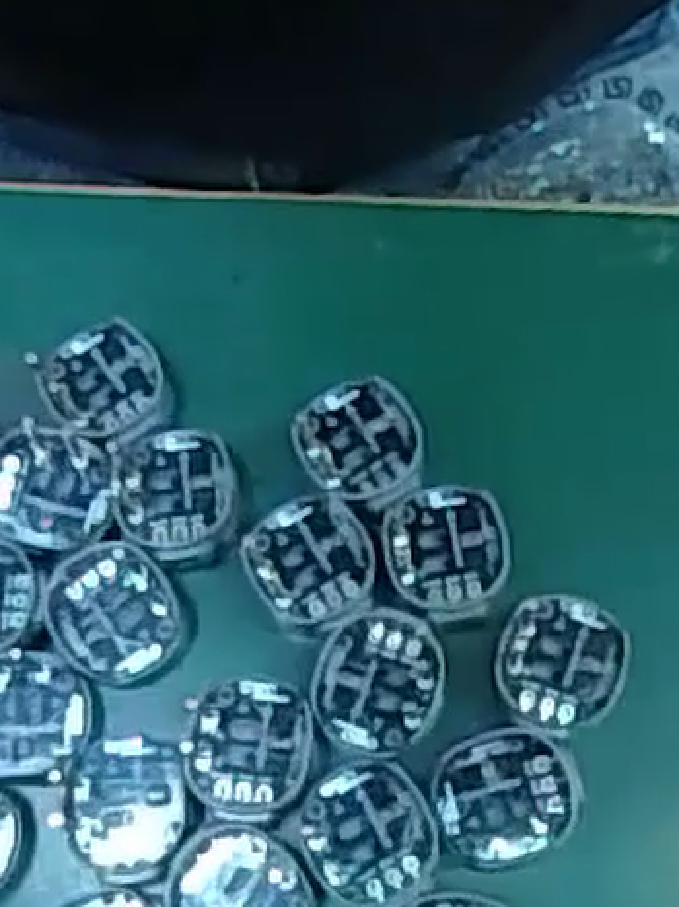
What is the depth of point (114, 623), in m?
0.295
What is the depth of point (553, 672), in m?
0.290
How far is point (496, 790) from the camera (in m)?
0.280
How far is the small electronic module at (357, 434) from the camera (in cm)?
31.0
